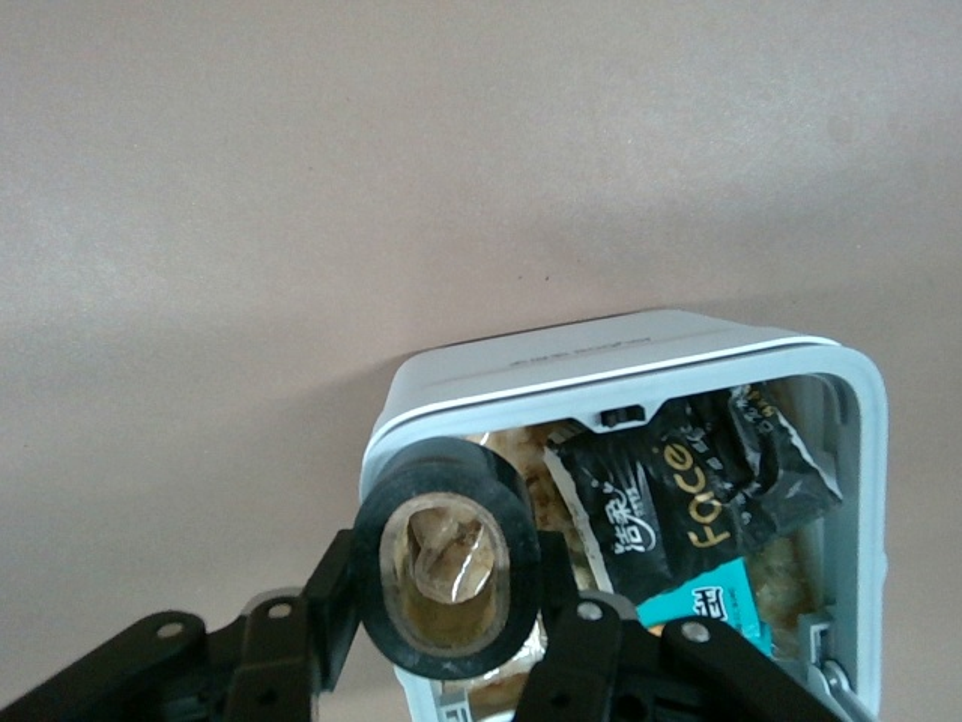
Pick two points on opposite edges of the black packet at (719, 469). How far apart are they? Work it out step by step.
True size ≈ 6.6 cm
Edges: (581, 530), (797, 435)
Size in the image = sqrt((797 - 581)^2 + (530 - 435)^2) = 236 px
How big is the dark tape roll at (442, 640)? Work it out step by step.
True size ≈ 5.7 cm
Edges: (428, 439), (464, 677)
Size in the image = sqrt((464 - 428)^2 + (677 - 439)^2) = 241 px
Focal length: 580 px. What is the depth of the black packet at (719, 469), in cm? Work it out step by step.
Distance from the camera = focal length * true size / size in the image = 580 * 6.6 / 236 = 16.2 cm
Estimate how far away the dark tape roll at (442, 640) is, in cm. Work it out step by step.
Distance from the camera = focal length * true size / size in the image = 580 * 5.7 / 241 = 13.7 cm
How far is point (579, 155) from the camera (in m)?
0.254
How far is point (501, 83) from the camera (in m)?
0.245
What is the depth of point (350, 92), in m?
0.240
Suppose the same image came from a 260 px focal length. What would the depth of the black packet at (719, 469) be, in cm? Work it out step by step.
Distance from the camera = focal length * true size / size in the image = 260 * 6.6 / 236 = 7.3 cm
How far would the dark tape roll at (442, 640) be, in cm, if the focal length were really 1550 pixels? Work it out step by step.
Distance from the camera = focal length * true size / size in the image = 1550 * 5.7 / 241 = 36.7 cm
